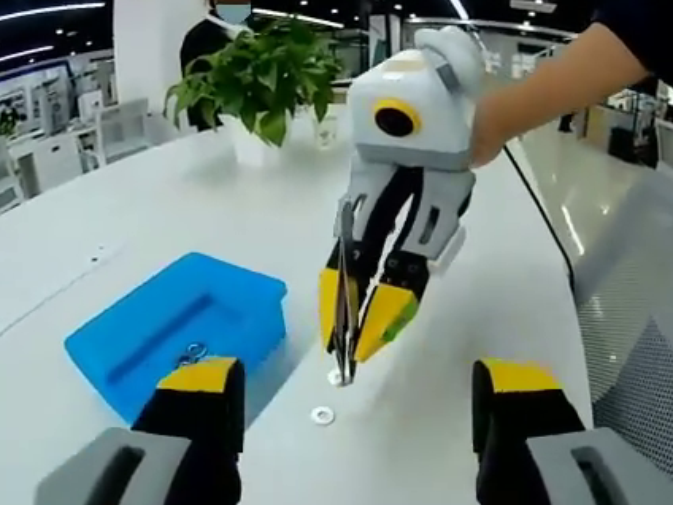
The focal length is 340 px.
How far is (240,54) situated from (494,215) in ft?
1.920

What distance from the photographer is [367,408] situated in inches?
8.78

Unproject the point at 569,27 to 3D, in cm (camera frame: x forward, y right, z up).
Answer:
(366.2, 392.8, 368.0)

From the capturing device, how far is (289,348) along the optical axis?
0.279 m

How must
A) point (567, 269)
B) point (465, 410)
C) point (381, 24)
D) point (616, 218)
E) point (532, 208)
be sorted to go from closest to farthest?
1. point (465, 410)
2. point (616, 218)
3. point (567, 269)
4. point (532, 208)
5. point (381, 24)

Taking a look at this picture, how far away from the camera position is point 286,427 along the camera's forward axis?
0.690 ft

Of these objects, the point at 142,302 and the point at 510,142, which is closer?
the point at 142,302

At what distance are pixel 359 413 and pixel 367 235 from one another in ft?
0.417

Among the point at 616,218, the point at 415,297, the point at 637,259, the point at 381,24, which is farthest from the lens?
the point at 381,24

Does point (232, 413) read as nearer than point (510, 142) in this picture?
Yes

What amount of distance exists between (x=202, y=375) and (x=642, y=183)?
412 millimetres

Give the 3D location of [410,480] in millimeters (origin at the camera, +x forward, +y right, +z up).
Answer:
(171, 43, -144)

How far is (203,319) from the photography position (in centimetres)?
30.4

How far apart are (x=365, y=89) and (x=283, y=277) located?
246mm

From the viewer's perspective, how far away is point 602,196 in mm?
2655

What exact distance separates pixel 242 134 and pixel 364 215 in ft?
1.955

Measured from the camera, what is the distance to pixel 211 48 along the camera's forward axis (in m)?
1.227

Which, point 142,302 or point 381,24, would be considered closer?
point 142,302

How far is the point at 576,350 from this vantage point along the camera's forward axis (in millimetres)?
237

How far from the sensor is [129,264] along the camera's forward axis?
0.388m

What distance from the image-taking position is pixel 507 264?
368mm

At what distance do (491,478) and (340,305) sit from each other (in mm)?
133

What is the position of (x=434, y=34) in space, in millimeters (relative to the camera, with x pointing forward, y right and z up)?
(161, 57, 128)
